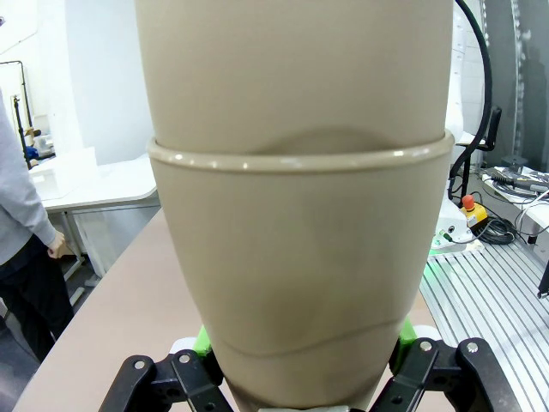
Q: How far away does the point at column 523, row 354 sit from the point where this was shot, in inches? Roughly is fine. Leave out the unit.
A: 17
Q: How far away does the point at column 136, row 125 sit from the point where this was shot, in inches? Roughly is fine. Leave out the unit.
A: 91
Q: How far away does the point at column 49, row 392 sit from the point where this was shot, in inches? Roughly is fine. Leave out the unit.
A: 12
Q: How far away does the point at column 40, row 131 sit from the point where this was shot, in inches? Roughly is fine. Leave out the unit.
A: 89
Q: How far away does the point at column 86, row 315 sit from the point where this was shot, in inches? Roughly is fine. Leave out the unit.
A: 18
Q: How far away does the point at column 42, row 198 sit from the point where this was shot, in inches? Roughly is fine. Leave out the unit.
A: 47
